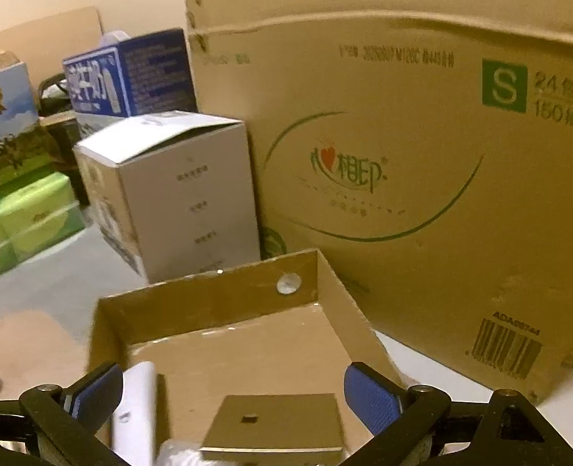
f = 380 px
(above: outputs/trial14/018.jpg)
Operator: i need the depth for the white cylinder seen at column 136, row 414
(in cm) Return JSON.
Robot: {"result_cm": 25}
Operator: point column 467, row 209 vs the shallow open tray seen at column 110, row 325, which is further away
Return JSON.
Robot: {"result": "shallow open tray seen at column 110, row 325"}
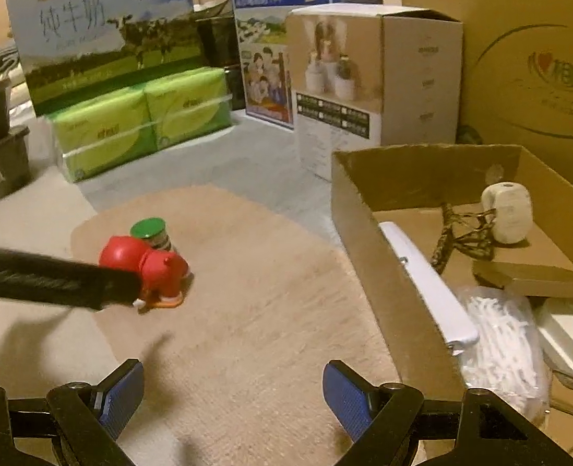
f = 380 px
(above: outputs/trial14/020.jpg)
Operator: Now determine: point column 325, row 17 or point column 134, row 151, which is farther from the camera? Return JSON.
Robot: {"result": "point column 134, row 151"}
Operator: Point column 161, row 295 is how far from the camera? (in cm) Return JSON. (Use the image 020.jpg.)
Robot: {"result_cm": 27}
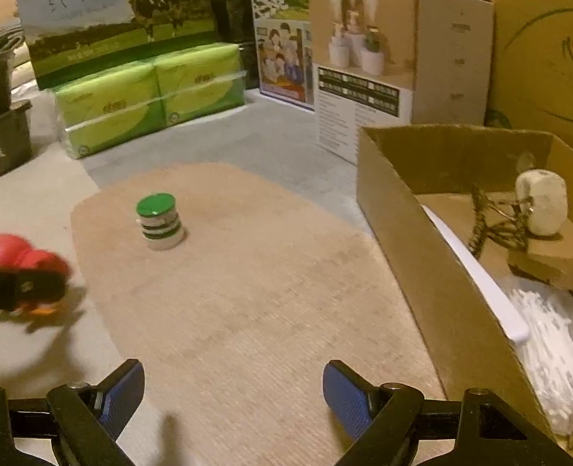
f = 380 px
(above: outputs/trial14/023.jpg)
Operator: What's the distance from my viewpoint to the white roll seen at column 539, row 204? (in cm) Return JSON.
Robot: {"result_cm": 26}
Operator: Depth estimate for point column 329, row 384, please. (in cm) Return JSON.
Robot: {"result_cm": 12}
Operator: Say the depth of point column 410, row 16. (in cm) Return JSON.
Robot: {"result_cm": 26}
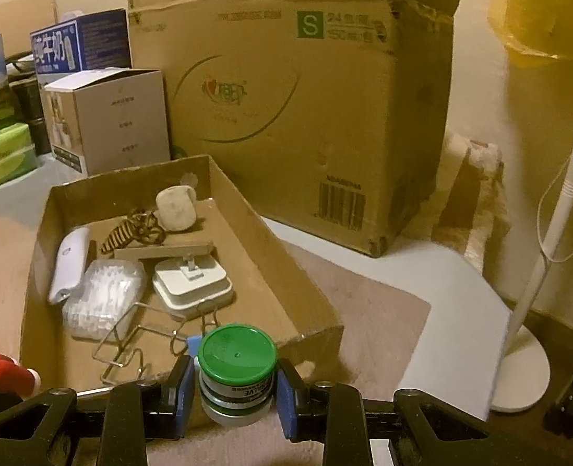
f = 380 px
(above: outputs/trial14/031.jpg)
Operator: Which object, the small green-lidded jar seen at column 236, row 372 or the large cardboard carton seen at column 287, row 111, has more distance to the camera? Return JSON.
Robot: {"result": "large cardboard carton"}
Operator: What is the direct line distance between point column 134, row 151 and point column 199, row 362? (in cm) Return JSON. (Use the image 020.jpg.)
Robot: {"result_cm": 37}
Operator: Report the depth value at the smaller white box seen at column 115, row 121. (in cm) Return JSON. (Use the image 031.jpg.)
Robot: {"result_cm": 46}
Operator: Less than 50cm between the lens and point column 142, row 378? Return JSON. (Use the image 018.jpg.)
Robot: {"result": true}
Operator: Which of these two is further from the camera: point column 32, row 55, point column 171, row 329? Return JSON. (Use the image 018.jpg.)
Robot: {"result": "point column 32, row 55"}
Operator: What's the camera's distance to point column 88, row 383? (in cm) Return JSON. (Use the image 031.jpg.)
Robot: {"result_cm": 26}
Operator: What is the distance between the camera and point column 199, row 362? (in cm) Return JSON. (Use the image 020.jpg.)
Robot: {"result_cm": 23}
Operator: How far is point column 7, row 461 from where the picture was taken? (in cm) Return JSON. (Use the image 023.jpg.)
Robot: {"result_cm": 5}
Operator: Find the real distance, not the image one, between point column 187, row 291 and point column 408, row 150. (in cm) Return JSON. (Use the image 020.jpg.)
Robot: {"result_cm": 22}
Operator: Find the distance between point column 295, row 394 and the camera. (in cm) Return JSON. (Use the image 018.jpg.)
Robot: {"result_cm": 30}
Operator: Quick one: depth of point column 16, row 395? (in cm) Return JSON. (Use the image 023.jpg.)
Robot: {"result_cm": 17}
